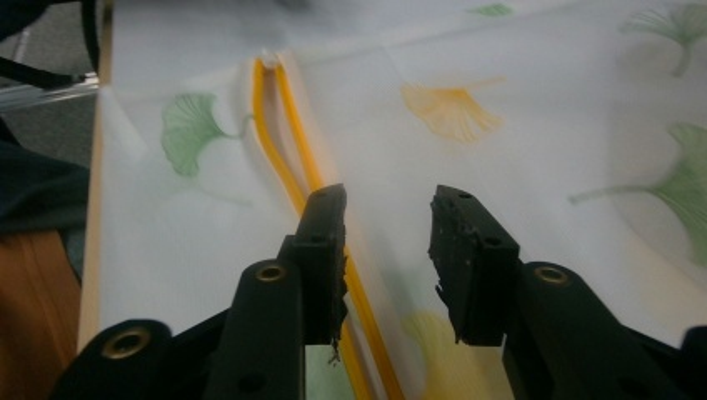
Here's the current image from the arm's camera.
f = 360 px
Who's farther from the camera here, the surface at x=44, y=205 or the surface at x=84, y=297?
the surface at x=44, y=205
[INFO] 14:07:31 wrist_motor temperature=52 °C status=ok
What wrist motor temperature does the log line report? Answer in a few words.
52 °C
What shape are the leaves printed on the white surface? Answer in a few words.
Fan-shaped
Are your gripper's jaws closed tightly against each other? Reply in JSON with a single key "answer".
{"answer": "no"}
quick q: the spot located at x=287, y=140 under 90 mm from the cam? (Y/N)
N
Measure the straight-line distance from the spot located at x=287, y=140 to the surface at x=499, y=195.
roughly 109 mm
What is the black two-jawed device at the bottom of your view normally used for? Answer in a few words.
Gripping and holding objects
